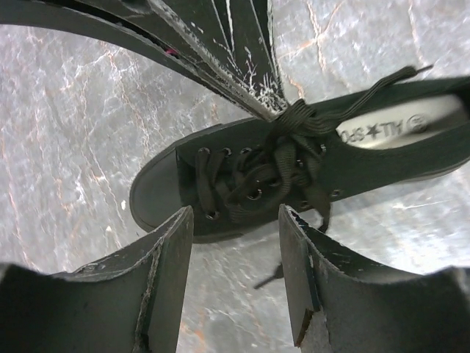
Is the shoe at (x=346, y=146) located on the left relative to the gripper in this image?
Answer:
No.
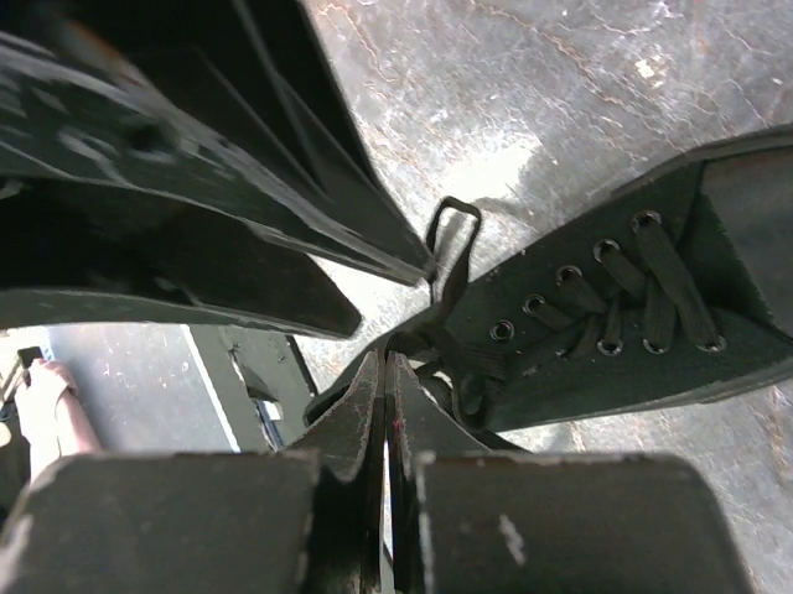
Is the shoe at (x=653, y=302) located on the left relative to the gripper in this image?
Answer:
No.
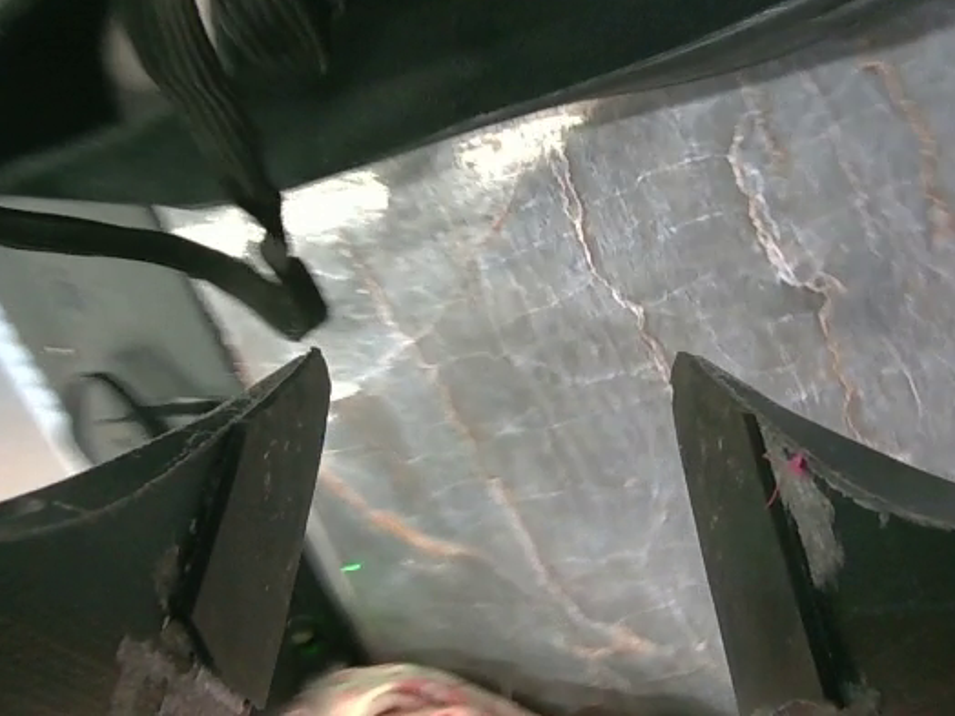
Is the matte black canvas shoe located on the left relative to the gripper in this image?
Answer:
Yes.
